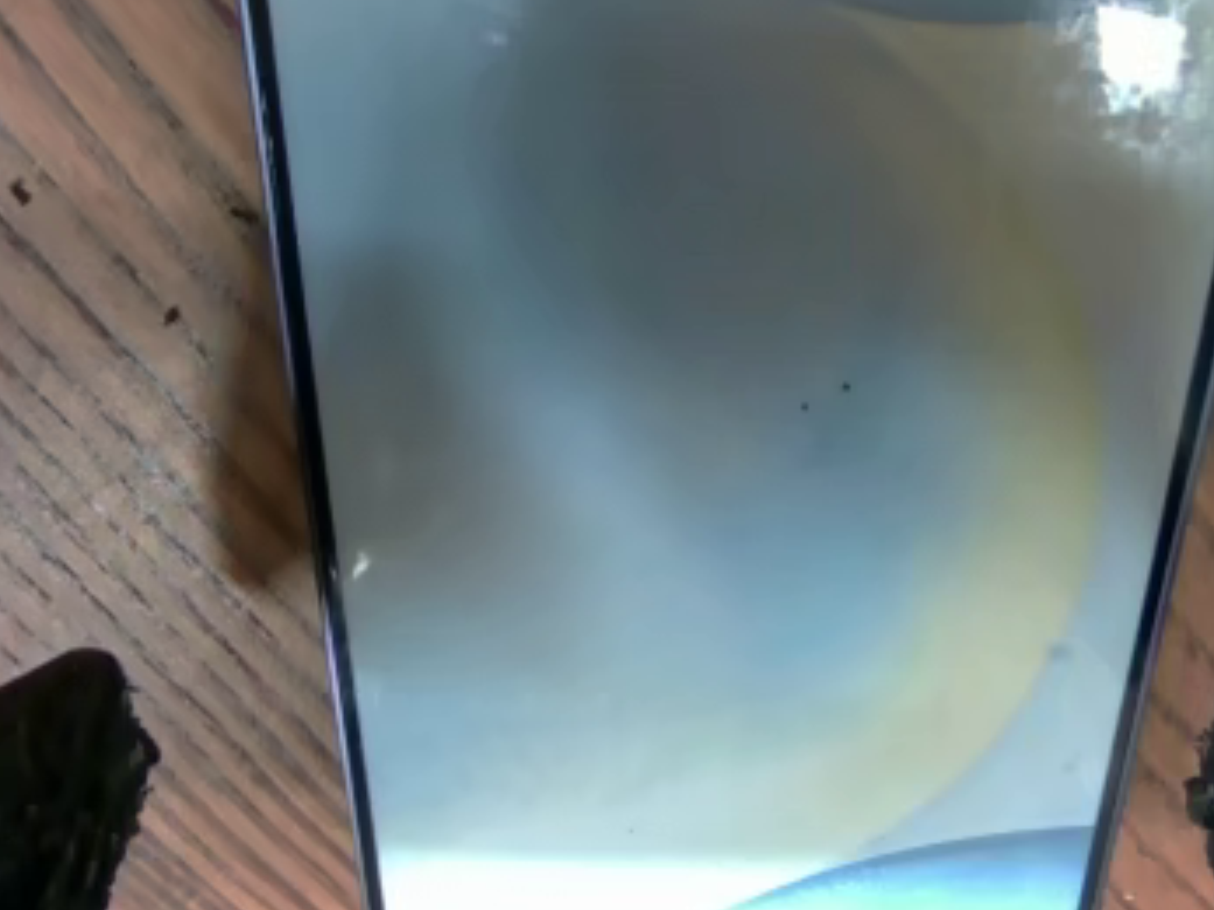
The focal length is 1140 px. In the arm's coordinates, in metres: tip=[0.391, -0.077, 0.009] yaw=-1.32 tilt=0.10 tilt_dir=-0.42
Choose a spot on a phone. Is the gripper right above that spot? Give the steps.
Phone: pixel (760, 285)
Going straight down, the gripper lands at: (677, 660)
Error right in the picture ~ 0.006 m
Error up in the picture ~ 0.037 m
Picture right, in the arm's axes = (cos(yaw), sin(yaw)) = (cos(-1.32), sin(-1.32)) = (0.248, -0.969)
Picture up, in the arm's axes = (-sin(yaw), cos(yaw)) = (0.969, 0.248)
Move = error right * picture right + error up * picture up = 0.006 * (0.248, -0.969) + 0.037 * (0.969, 0.248) = (0.037, 0.003) m
Target = tip + move = (0.391, -0.077) + (0.037, 0.003) = (0.428, -0.074) m
Distance to move = sqrt(0.037**2 + 0.003**2) = 0.037 m
Lined up (within 0.02 m)? 0.037 >= 0.02, so no
